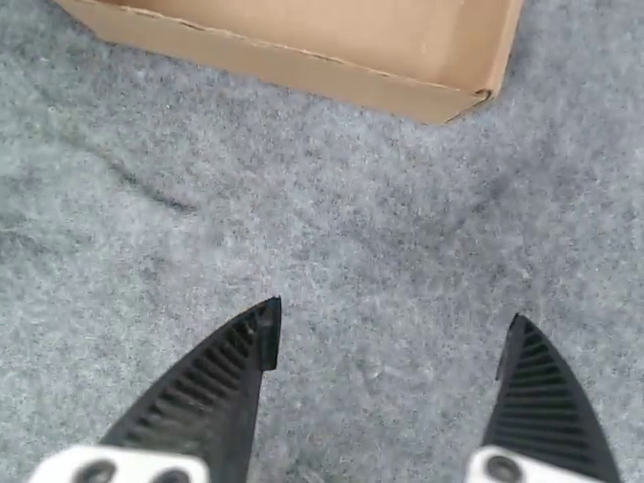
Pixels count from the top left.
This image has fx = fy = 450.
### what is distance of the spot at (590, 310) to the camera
21.8cm

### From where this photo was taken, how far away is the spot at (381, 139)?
20.6cm

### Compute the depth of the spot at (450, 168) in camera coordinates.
20.9cm

